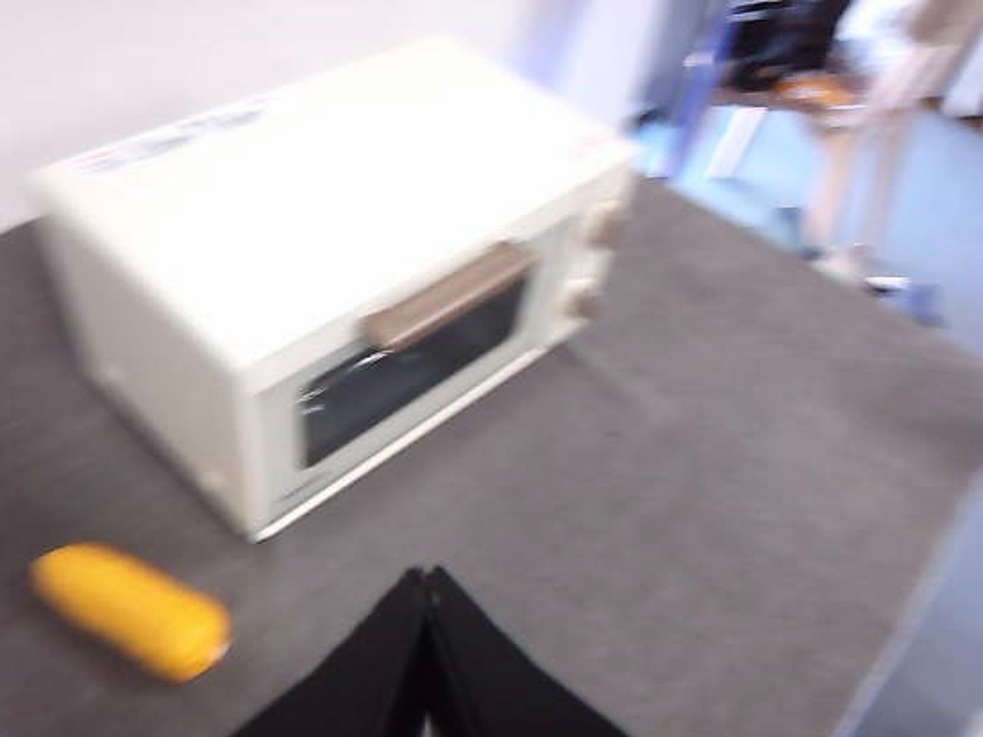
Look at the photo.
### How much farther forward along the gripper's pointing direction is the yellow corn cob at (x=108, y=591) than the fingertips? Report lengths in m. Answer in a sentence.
Only counting the approach direction, the yellow corn cob at (x=108, y=591) is forward of the fingertip plane by 0.330 m.

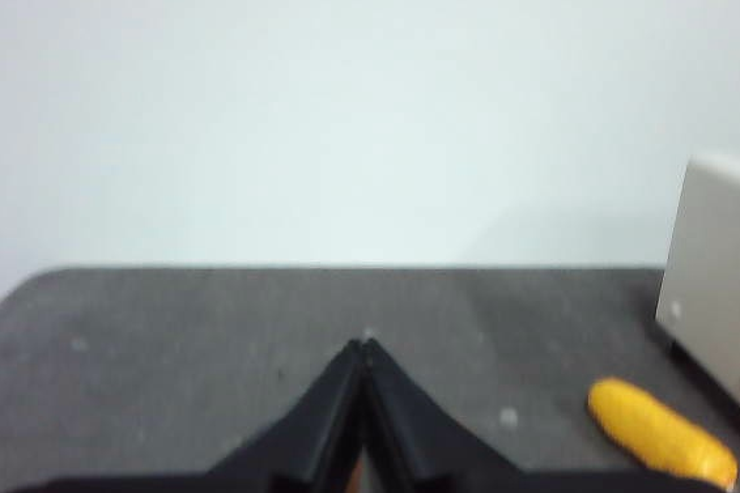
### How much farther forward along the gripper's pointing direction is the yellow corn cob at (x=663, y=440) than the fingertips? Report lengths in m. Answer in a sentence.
Only counting the approach direction, the yellow corn cob at (x=663, y=440) is forward of the fingertip plane by 0.251 m.

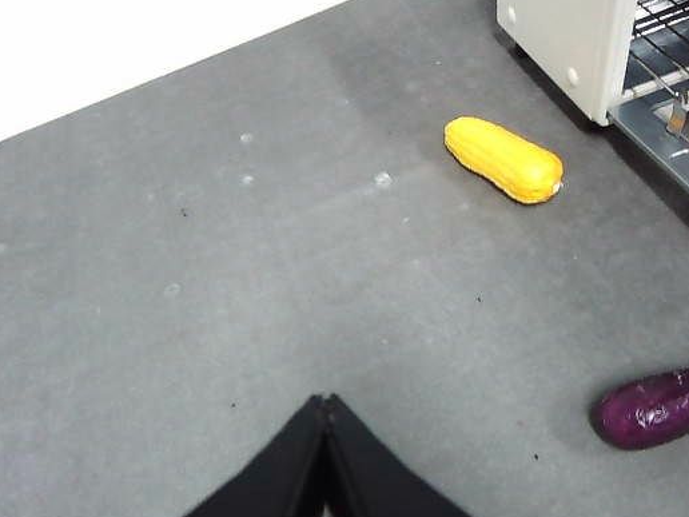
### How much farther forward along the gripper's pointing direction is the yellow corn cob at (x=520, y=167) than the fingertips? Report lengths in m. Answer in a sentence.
Only counting the approach direction, the yellow corn cob at (x=520, y=167) is forward of the fingertip plane by 0.416 m.

